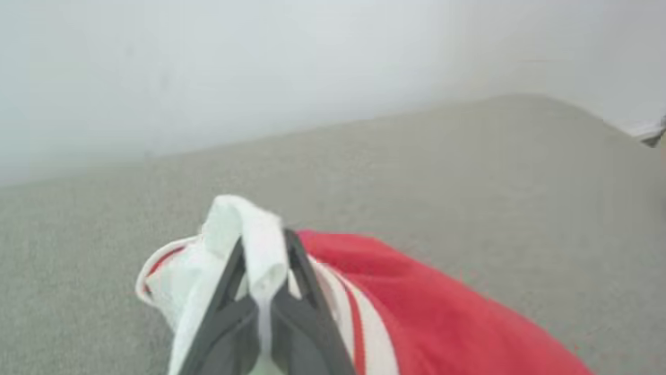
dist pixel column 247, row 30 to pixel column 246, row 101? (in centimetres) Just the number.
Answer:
8.1
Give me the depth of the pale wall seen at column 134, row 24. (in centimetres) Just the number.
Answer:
40.4
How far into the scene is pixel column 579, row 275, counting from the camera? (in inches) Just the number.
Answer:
12.2
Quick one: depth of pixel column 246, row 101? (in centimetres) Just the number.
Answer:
51.9
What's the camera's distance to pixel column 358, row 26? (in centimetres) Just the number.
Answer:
54.6
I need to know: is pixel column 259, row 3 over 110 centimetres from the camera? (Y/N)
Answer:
N
